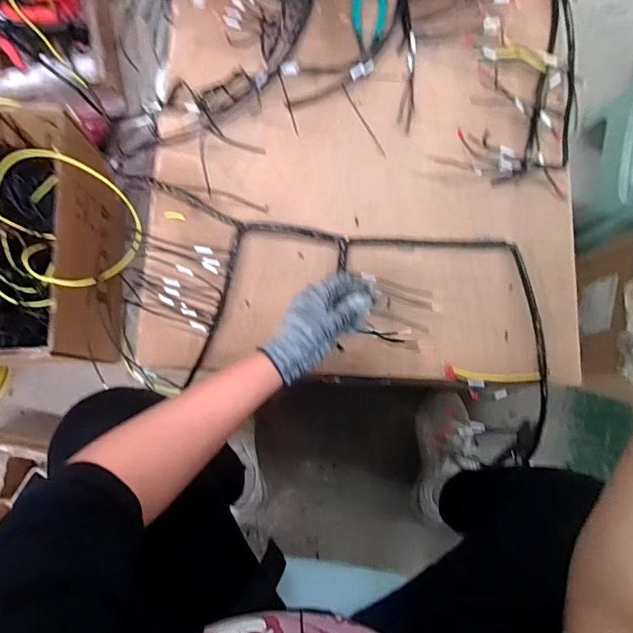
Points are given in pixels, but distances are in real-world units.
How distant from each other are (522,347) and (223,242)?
0.432 metres

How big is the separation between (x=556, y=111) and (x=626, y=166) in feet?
0.939

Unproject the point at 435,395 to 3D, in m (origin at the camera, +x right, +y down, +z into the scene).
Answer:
(0.231, 0.153, 0.862)

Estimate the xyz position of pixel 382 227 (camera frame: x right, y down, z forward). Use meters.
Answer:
(0.092, -0.125, 0.631)

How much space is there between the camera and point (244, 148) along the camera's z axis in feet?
2.133

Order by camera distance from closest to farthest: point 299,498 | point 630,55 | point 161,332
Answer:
1. point 161,332
2. point 299,498
3. point 630,55

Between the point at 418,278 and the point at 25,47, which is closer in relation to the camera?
the point at 418,278

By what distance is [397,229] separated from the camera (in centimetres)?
63.1

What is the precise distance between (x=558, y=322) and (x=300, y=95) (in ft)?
1.621

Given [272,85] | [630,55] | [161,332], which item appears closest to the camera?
[161,332]

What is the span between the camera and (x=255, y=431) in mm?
845

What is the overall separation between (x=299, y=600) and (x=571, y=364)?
1.593ft

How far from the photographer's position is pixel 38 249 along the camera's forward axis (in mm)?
732

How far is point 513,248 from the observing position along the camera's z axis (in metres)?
0.617

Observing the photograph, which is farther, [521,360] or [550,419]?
[550,419]

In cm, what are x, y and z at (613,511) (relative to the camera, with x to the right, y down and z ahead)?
(25.1, 16.5, 37.2)

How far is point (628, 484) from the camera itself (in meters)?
0.366

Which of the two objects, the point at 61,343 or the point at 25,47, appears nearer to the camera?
the point at 61,343

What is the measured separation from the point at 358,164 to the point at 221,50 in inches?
10.51

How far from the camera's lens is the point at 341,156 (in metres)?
0.651

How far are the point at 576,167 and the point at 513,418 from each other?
54.8cm

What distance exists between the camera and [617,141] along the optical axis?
33.97 inches

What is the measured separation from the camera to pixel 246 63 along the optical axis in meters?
0.657
